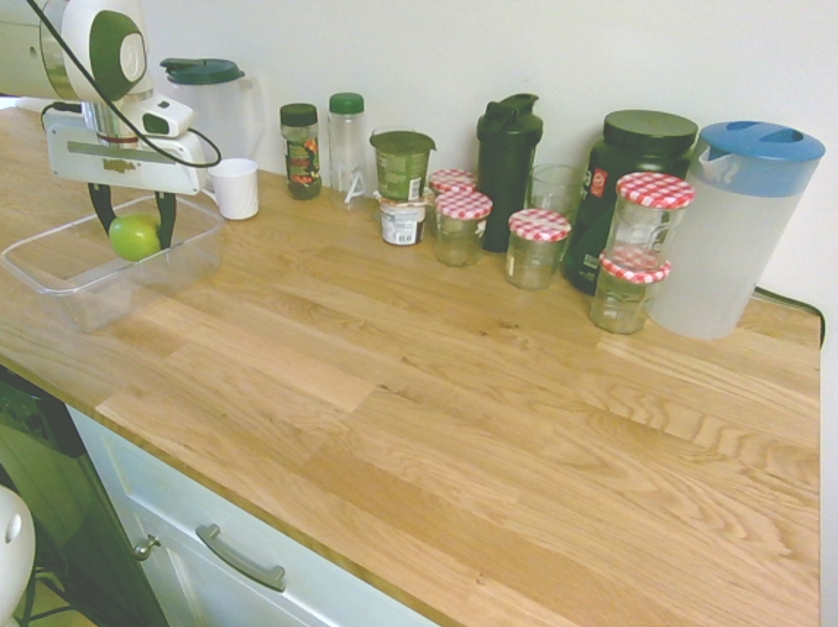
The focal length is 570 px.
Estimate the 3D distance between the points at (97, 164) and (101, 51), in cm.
20.8
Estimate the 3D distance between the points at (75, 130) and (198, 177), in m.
0.158
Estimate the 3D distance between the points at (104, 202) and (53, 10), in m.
0.268
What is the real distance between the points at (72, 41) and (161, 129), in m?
0.148
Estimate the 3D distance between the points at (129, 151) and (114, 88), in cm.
14.5
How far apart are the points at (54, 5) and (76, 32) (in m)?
0.039
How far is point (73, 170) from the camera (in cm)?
75.6
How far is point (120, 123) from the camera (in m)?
0.691
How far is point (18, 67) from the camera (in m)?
0.569
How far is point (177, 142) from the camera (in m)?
0.714
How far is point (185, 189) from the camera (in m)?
0.758
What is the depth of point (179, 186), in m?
0.756
